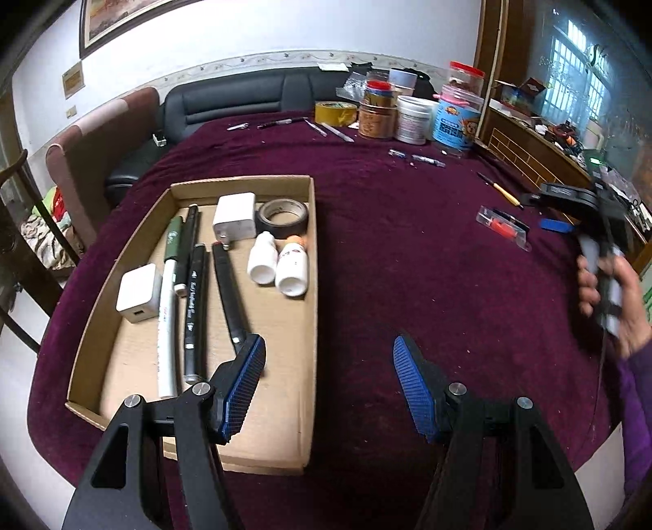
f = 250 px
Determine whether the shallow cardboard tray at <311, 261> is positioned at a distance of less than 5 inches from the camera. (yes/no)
No
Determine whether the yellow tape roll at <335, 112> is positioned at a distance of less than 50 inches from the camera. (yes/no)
Yes
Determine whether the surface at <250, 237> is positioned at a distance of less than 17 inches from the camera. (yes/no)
Yes
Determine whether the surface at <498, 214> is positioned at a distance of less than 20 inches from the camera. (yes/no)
Yes
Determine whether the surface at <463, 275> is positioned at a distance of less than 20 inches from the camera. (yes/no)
Yes
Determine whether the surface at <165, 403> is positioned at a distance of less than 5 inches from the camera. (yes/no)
Yes
